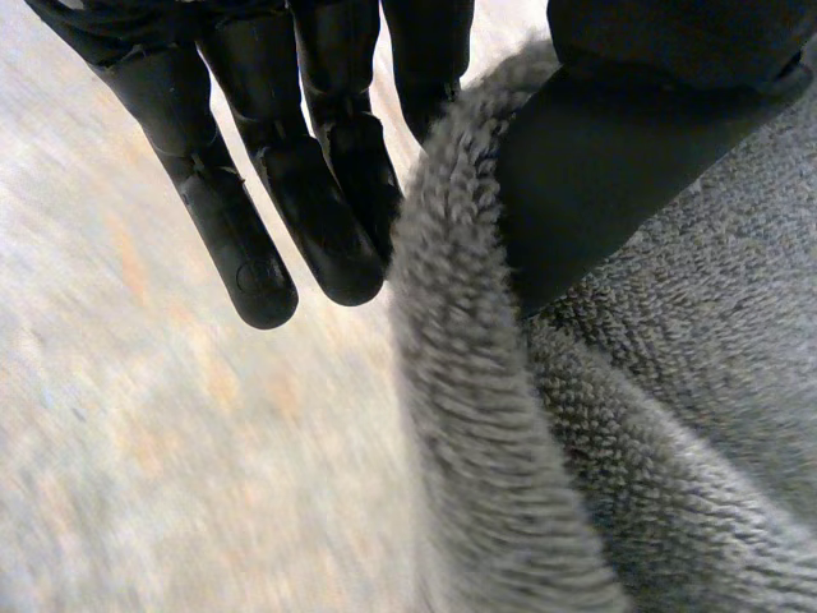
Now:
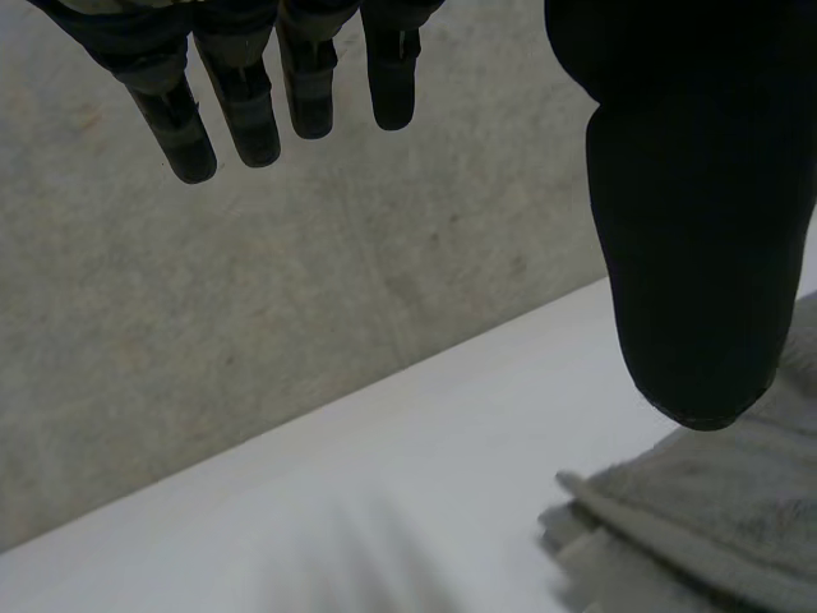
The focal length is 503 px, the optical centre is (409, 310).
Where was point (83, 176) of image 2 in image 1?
[280, 454]
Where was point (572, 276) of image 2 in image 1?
out of view
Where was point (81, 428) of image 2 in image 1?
out of view
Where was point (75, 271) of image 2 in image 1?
[270, 559]
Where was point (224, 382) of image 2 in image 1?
out of view
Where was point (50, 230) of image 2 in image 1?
[247, 515]
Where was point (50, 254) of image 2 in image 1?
[246, 542]
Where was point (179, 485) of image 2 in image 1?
out of view
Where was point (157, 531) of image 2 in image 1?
out of view
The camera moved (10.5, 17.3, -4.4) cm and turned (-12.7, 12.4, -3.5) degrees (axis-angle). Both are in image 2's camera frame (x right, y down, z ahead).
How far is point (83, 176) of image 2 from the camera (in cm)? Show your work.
Match in image 1: (280, 454)
Lens distortion: small
Without the rotation = (280, 454) rotated by (12.7, -12.4, 3.5) degrees = (157, 334)
Disparity in y = 334 − 176 = 158 px
Pixels from centre = 334 − 310 = 24 px
Depth = (focal length × move down − pixels from centre × move ahead) / disparity = (503 × 17.3 − 24 × (-4.4)) / 158 = (8701.9 − (-105.6)) / 158 = 8807.5 / 158 = 55.7 cm
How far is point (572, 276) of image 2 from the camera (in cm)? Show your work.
Match in image 1: out of view, so can't triangulate
Estimated depth ≈ 77.6 cm
